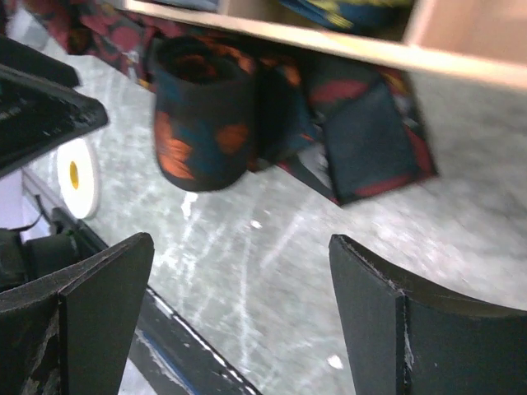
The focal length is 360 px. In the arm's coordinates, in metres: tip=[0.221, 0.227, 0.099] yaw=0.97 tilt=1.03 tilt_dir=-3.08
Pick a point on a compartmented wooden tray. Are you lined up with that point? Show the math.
Compartmented wooden tray: pixel (515, 44)
Where the gripper would land, going straight down: (351, 214)
Offset right in the image ≈ 0.074 m
Offset up in the image ≈ 0.080 m
Image right, in the arm's axes = (cos(yaw), sin(yaw)) = (cos(0.97), sin(0.97)) = (0.565, 0.825)
Image up, in the arm's axes = (-sin(yaw), cos(yaw)) = (-0.825, 0.565)
Move = offset right · image right + offset up · image up = 0.074 · (0.565, 0.825) + 0.080 · (-0.825, 0.565) = (-0.024, 0.106) m
Target = tip + move = (0.221, 0.227) + (-0.024, 0.106) = (0.197, 0.333) m
Distance to move = √((-0.024)² + 0.106²) = 0.109 m
Lined up (within 0.02 m)? 0.109 ≥ 0.02, so no
